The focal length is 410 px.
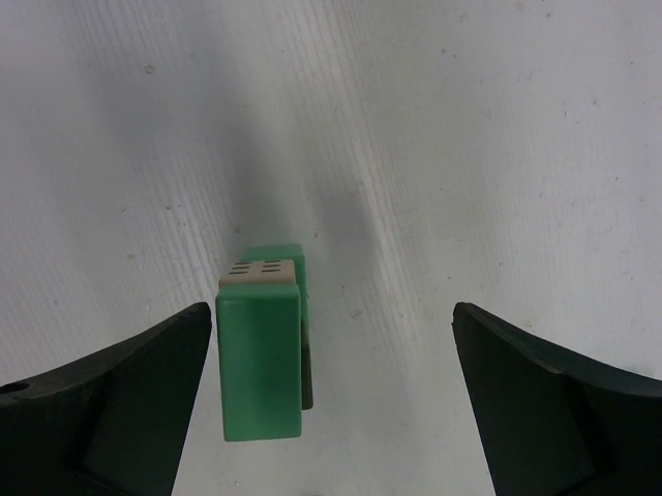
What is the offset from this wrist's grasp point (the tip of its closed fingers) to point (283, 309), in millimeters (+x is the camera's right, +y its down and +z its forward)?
(-18, 2, -3)

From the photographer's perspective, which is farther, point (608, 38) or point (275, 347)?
point (608, 38)

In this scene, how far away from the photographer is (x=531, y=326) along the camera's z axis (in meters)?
0.24

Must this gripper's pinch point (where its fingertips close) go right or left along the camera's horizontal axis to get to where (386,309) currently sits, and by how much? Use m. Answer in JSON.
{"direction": "right", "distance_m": 0.028}

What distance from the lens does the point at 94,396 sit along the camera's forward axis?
0.08 meters

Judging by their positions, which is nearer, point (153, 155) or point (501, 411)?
point (501, 411)

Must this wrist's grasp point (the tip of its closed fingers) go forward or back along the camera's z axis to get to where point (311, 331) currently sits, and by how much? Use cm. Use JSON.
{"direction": "forward", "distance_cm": 7.5}

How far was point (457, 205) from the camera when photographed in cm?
22.2

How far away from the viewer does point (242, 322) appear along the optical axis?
0.14 m

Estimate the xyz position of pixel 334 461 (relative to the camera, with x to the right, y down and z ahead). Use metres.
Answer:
(-0.003, 0.124, 0.242)

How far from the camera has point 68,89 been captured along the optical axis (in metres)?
0.19

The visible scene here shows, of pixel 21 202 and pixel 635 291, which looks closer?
pixel 21 202

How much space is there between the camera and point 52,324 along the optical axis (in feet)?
0.68

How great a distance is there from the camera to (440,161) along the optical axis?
21.6cm

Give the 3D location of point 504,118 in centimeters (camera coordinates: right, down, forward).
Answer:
(8.8, -7.3, 21.6)

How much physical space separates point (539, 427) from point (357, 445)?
0.17 m

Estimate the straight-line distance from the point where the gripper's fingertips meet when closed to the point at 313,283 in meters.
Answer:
0.07

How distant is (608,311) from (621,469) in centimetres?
21.7

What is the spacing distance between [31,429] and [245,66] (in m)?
0.18

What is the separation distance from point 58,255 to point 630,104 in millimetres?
314

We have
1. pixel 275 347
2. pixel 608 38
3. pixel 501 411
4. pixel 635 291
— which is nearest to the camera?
pixel 501 411

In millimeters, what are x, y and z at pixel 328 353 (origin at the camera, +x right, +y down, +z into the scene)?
(-6, 56, 229)

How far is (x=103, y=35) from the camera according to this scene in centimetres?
18.5

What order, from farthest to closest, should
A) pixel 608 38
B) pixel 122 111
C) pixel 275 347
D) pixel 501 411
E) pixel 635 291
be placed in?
1. pixel 635 291
2. pixel 608 38
3. pixel 122 111
4. pixel 275 347
5. pixel 501 411

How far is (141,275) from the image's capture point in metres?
0.21

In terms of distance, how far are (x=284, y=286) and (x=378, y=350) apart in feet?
0.33

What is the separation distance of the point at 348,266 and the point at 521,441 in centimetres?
13.6
